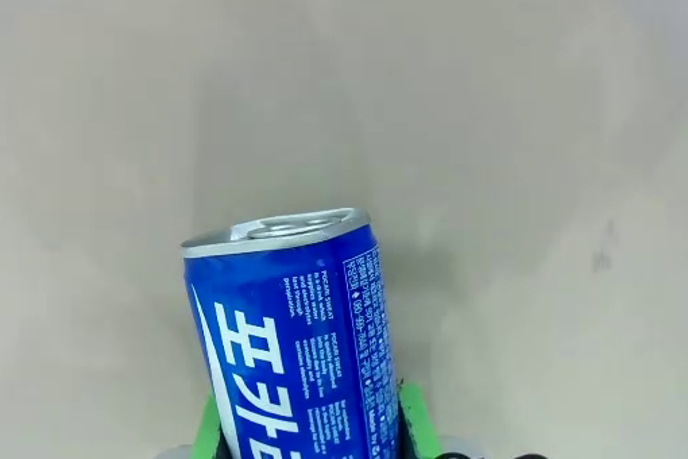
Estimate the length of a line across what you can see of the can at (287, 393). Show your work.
Real size ≈ 4.2 cm
Endpoints: (217, 402), (394, 380)
Apparent size = √((394 - 217)² + (402 - 380)²) = 178 px
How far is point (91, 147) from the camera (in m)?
0.162
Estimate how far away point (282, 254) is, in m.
0.100
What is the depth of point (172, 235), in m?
0.168
